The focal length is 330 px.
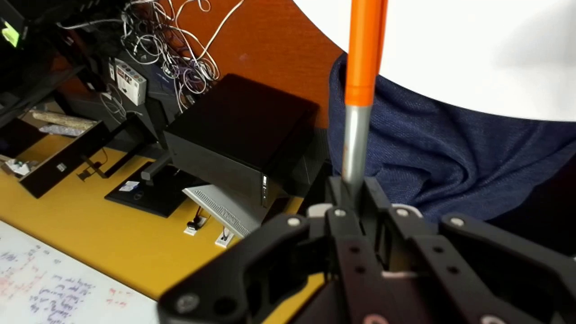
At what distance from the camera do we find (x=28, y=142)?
9.152 ft

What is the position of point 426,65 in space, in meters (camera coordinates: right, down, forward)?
(0.146, -0.104, 0.357)

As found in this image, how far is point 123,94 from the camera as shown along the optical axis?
1.989 meters

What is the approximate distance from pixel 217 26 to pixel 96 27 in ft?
2.158

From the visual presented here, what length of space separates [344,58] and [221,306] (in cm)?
47.1

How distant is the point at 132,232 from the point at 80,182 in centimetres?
74.9

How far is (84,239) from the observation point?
1.989 m

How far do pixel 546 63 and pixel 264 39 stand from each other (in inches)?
42.91

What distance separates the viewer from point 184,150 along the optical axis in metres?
1.301

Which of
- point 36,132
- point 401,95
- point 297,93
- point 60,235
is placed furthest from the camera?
point 36,132

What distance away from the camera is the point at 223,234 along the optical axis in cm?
181.6

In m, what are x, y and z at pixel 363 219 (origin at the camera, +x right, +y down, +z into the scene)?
(0.035, 0.028, 0.162)

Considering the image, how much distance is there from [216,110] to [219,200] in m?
0.452

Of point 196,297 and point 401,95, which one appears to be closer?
point 196,297

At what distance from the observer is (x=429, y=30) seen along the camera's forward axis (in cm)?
33.4

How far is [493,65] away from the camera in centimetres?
32.8

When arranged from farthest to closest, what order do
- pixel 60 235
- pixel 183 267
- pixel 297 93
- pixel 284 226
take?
pixel 60 235
pixel 183 267
pixel 297 93
pixel 284 226

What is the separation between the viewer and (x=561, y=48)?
29.7 cm

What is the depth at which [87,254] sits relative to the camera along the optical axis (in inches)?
75.11

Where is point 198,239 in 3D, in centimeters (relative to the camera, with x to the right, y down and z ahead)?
(-51.1, 42.7, 182.9)

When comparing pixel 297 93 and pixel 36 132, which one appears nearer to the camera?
pixel 297 93

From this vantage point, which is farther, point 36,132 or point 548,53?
point 36,132

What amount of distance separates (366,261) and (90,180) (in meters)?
2.666
